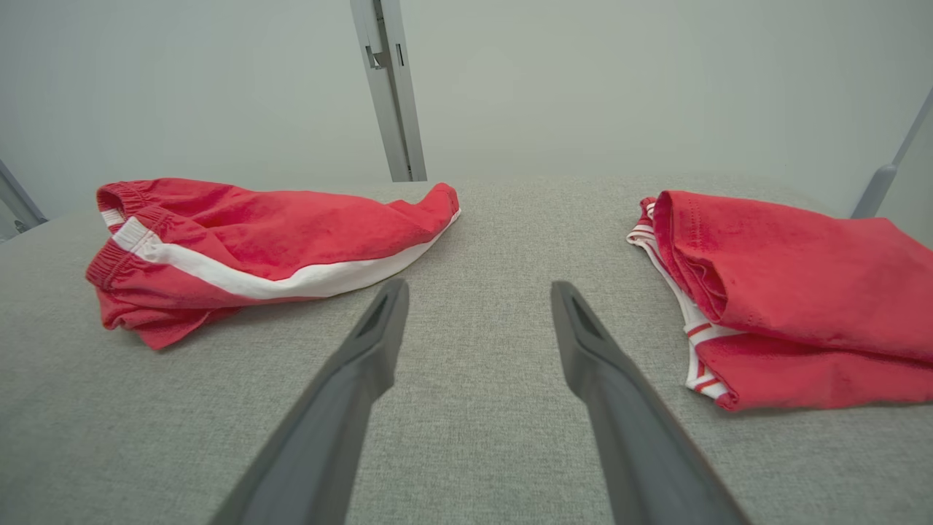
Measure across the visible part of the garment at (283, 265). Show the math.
Real size ≈ 20.6 cm
Edges: (91, 262), (403, 268)
Size in pixels = √((403 − 91)² + (268 − 262)²) = 312 px
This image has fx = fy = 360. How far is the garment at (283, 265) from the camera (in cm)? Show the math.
Depth = focal length × real size ÷ size in pixels = 360 × 20.6 ÷ 312 = 23.8 cm
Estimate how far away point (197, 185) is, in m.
0.350
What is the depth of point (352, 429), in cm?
6.8
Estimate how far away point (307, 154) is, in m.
0.751
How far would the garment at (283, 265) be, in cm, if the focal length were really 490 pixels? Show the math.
Depth = focal length × real size ÷ size in pixels = 490 × 20.6 ÷ 312 = 32.4 cm
